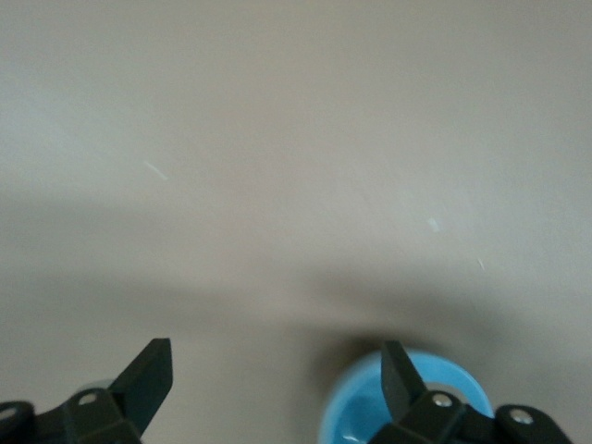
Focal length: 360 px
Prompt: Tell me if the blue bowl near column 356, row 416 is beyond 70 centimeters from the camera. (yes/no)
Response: no

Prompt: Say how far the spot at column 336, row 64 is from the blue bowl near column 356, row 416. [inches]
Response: Approximately 11.2 inches.

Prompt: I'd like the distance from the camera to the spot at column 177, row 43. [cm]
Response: 27.9 centimeters.

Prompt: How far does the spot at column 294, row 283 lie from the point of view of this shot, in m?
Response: Estimated at 0.301 meters.

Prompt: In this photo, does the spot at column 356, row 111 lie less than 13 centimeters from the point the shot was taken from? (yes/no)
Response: no

